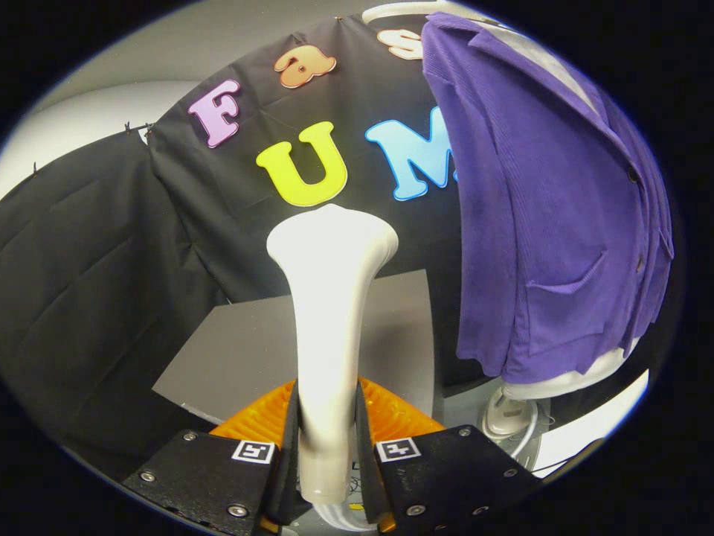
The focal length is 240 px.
> Give the range difference of point <149, 282> relative to the garment steamer located at <329, 298>. Report lengths in centimetres. Roughly is fine.
Approximately 55 cm
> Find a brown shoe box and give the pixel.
I can't answer that: there isn't a brown shoe box in the photo.
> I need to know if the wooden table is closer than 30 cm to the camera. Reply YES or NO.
I can't find the wooden table in this picture.
